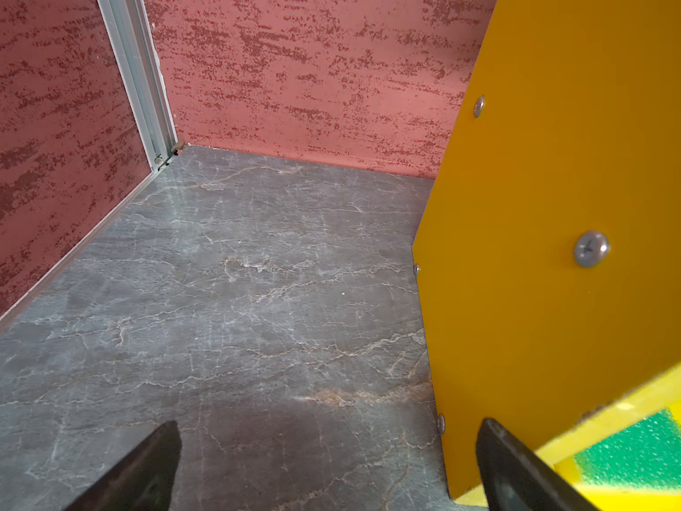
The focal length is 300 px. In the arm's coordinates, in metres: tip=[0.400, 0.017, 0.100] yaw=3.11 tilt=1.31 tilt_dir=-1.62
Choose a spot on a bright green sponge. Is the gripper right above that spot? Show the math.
Bright green sponge: pixel (643, 457)
Spot straight below the gripper: (313, 507)
Offset right in the image ≈ 0.172 m
Offset up in the image ≈ 0.016 m
Image right, in the arm's axes = (cos(yaw), sin(yaw)) = (cos(3.11), sin(3.11)) = (-1.000, 0.032)
Image up, in the arm's axes = (-sin(yaw), cos(yaw)) = (-0.032, -1.000)
Move = offset right × image right + offset up × image up = 0.172 × (-1.000, 0.032) + 0.016 × (-0.032, -1.000) = (-0.173, -0.010) m
Target = tip + move = (0.400, 0.017) + (-0.173, -0.010) = (0.227, 0.007) m
Distance to move = √((-0.173)² + (-0.010)²) = 0.173 m
Lined up (within 0.02 m)? 0.173 ≥ 0.02, so no
